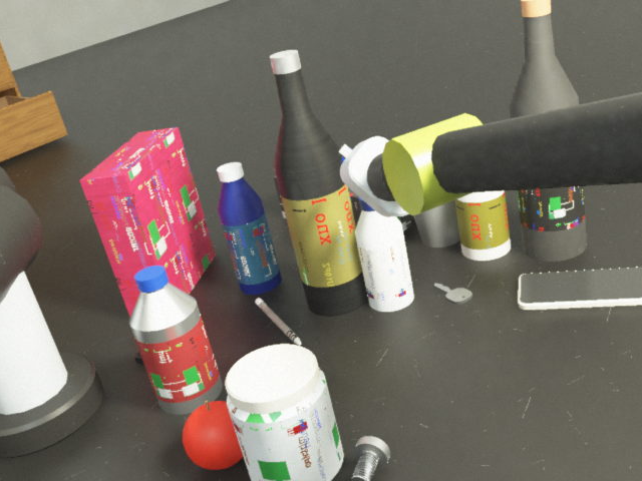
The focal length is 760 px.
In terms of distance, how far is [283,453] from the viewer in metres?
0.61

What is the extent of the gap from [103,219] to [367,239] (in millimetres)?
322

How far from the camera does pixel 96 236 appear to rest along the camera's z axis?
126.5 cm

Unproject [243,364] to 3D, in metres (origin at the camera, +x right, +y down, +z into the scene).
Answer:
(-0.065, 0.104, 0.641)

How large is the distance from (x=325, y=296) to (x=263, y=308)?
3.58 inches

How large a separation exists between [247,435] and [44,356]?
280mm

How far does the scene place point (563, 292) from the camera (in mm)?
816

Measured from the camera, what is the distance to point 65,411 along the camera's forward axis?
77.0 cm

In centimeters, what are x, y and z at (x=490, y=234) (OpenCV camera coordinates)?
(20.5, -0.7, 91.4)

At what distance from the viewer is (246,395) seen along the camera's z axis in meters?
0.60

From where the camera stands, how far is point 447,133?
52.0 cm

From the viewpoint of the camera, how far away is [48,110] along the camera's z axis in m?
1.85

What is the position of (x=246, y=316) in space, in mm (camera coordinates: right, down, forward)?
(-91, 92, 928)

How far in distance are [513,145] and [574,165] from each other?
0.05m

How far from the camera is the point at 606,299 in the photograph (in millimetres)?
788

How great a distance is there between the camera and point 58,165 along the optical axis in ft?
5.57

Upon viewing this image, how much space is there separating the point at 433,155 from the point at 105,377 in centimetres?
52.1

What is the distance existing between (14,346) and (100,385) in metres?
0.11

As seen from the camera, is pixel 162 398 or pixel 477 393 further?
pixel 162 398
